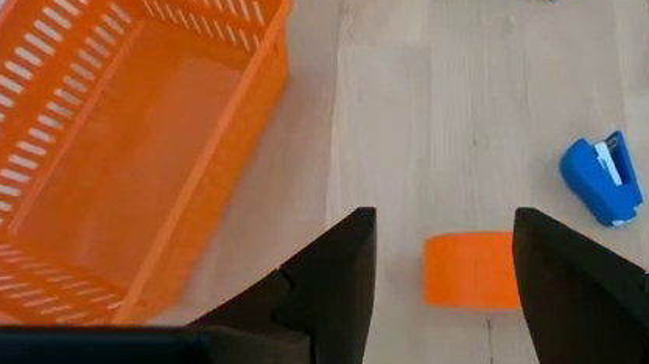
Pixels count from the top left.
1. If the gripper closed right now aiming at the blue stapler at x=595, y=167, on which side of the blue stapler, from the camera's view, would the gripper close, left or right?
Left.
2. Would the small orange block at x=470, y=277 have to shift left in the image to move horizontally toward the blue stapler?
No.
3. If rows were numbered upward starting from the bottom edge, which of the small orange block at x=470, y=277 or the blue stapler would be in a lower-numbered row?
The small orange block.
